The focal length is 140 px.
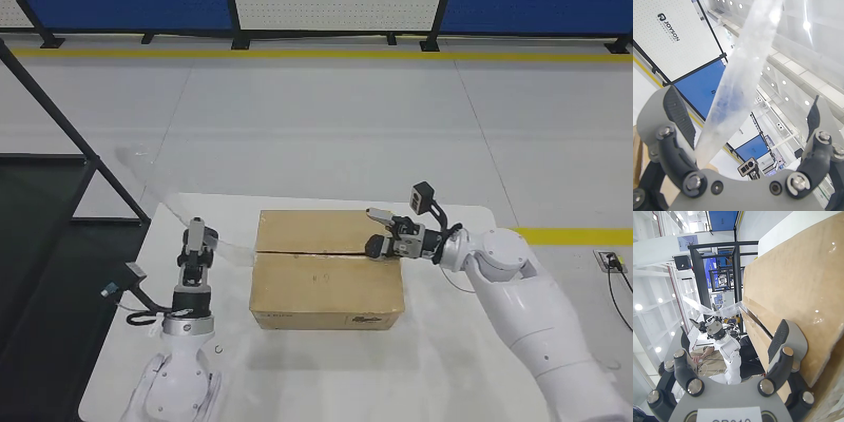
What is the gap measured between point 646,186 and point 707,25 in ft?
7.672

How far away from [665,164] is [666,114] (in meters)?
0.030

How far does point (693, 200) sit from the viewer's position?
60 millimetres

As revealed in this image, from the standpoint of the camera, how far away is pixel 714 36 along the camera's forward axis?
2.151 meters

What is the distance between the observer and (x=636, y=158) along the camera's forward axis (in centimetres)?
21.5

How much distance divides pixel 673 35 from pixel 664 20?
0.692 ft

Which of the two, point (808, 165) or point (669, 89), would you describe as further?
point (669, 89)

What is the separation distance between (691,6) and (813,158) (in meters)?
2.292

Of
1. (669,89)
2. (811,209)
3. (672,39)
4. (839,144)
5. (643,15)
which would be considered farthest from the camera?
(672,39)

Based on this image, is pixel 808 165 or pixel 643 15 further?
pixel 643 15

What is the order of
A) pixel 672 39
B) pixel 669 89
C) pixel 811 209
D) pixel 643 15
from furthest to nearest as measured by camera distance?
pixel 672 39, pixel 643 15, pixel 669 89, pixel 811 209

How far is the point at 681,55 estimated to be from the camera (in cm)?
215.4

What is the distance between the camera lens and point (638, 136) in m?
0.243

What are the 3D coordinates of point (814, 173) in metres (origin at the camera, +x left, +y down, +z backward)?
(-0.036, 0.032, -0.066)

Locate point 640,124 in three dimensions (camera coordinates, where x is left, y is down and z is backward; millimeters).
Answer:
(58, 11, -85)

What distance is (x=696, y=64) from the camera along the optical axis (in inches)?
91.67

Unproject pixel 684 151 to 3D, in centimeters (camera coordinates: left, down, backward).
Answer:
(3.0, 2.6, -8.2)

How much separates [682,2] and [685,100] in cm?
166.1

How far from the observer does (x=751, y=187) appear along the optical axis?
0.062m

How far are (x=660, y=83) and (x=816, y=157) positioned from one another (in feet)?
8.473

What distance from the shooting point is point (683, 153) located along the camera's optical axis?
0.079 metres

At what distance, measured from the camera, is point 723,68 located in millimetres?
2561

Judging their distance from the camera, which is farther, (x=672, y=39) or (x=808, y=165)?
(x=672, y=39)
